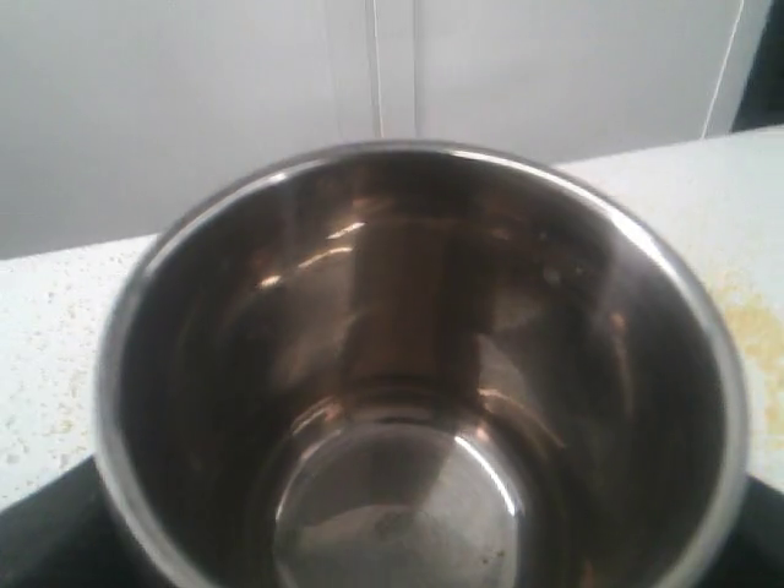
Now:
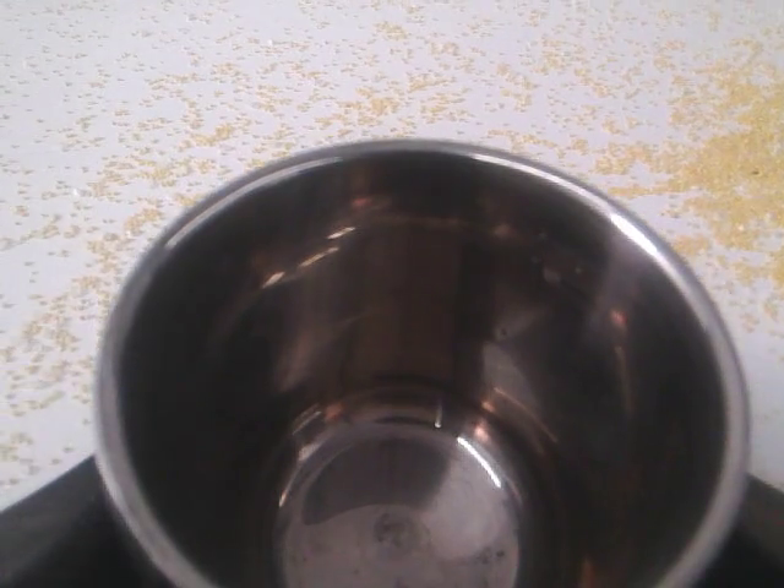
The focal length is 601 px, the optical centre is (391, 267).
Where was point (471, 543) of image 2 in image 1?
on the gripper
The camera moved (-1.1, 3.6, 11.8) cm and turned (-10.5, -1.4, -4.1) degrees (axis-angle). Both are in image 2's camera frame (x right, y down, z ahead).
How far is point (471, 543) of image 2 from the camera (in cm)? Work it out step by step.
Same point in image 1: it moves with the camera, so can't triangulate
Depth ≈ 6.7 cm
